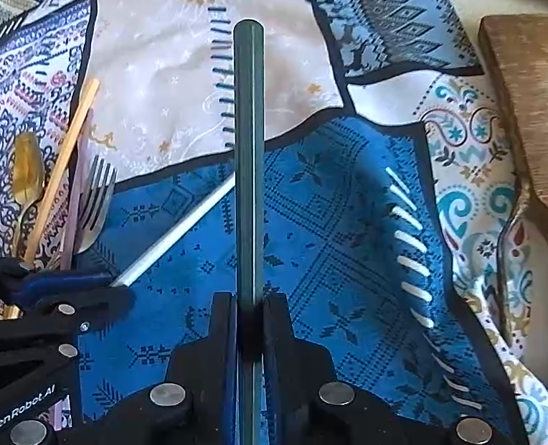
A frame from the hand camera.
Question: Estimate the camera's range to the spot at pixel (x=436, y=318). Use cm. Leave out the unit.
Answer: 15.5

Question: Can you see whether the spot at pixel (x=404, y=193) or the spot at pixel (x=320, y=354) is farther from the camera?
Answer: spot at pixel (x=404, y=193)

Question: Work out how far the spot at pixel (x=125, y=374) is from the camera's viewpoint. Use cm. Leave out the unit.
Answer: 19.9

Question: Can you tell if the spot at pixel (x=437, y=12) is more than 49 cm away from the camera? (yes/no)
Answer: No

Question: What is the Euclidean distance between the spot at pixel (x=472, y=175) and the spot at pixel (x=125, y=374), in cm? Leave out the unit.
Answer: 19.1

